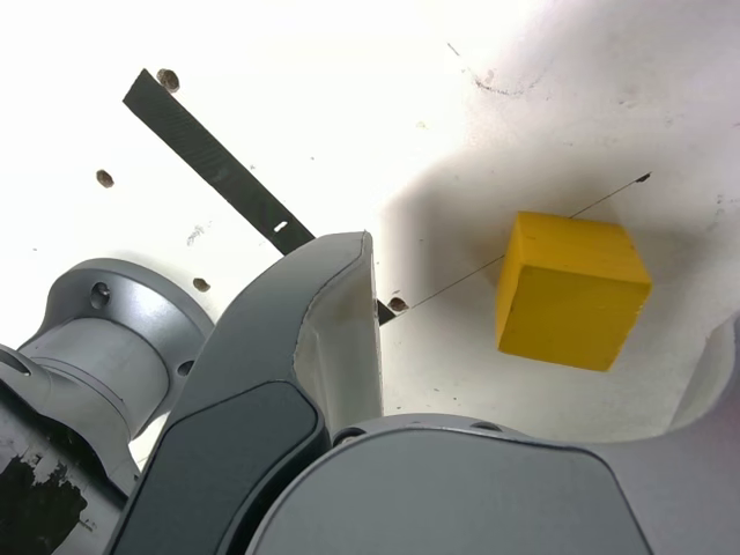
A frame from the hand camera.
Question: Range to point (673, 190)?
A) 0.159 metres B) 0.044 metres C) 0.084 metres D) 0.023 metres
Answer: A

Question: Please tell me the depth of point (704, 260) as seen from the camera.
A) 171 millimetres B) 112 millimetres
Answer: A

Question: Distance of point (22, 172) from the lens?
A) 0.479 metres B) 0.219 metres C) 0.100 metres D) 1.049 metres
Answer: B

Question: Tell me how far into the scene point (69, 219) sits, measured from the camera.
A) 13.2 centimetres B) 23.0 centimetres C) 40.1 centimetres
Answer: B

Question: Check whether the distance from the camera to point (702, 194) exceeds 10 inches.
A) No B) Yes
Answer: A

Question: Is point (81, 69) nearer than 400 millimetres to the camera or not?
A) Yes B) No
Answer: A

